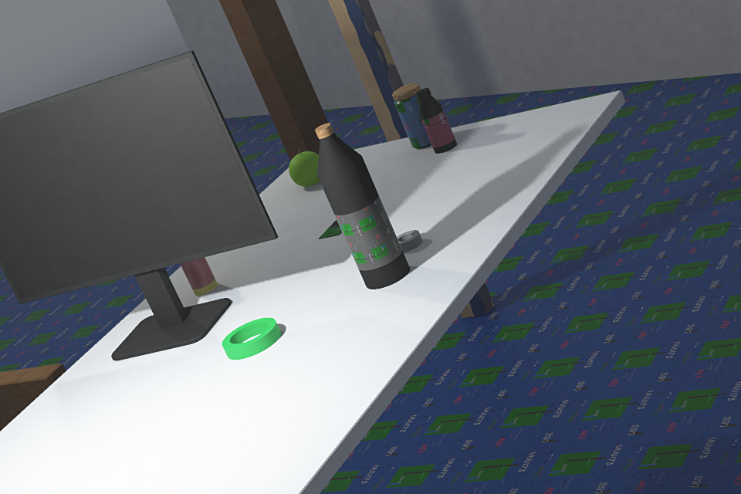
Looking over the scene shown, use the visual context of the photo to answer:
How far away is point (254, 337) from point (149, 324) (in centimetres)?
35.3

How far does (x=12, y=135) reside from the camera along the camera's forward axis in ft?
9.898

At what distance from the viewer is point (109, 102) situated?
2.911 m

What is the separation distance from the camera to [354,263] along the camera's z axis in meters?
3.055

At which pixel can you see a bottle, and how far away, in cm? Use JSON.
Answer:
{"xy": [360, 211], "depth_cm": 282.8}

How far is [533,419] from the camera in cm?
413.0

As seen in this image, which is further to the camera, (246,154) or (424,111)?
(246,154)

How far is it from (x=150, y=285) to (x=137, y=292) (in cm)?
339.1

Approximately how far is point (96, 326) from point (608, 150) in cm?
211.9

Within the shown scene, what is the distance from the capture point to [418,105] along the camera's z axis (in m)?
3.521

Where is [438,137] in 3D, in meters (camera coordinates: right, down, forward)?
(0.150, -0.239, 3.460)

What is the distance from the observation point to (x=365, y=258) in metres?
2.863

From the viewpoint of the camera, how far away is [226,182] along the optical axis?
2909 millimetres

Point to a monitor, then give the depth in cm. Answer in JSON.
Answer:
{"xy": [126, 194], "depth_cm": 299.5}

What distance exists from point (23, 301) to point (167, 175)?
47.9 centimetres

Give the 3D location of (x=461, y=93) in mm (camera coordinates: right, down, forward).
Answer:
(410, -693, 7147)

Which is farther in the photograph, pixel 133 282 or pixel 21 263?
pixel 133 282

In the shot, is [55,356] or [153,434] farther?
[55,356]

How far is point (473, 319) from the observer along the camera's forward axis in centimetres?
486.8
